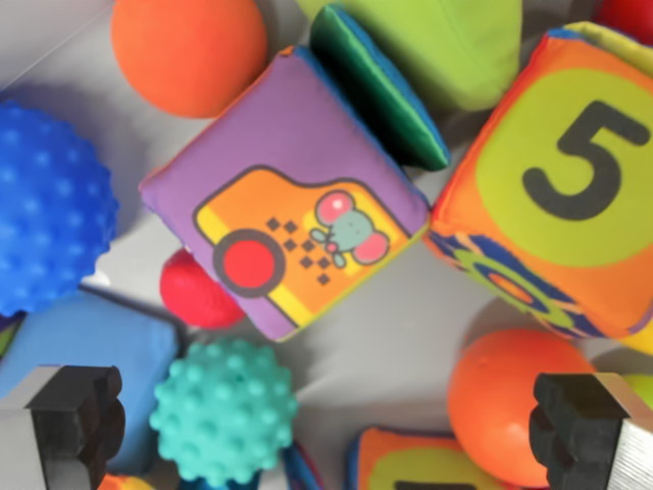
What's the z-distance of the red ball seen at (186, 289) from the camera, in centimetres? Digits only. 23.2
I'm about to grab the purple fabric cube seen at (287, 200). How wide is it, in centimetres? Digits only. 7.5
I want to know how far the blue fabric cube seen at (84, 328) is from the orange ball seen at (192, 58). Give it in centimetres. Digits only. 14.6
